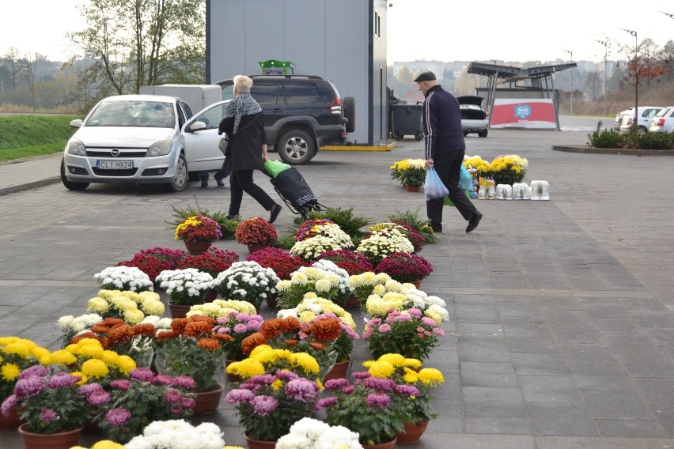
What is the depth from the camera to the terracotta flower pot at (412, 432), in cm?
454.3
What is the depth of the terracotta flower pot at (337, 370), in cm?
552.3
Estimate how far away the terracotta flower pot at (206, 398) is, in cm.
493.0
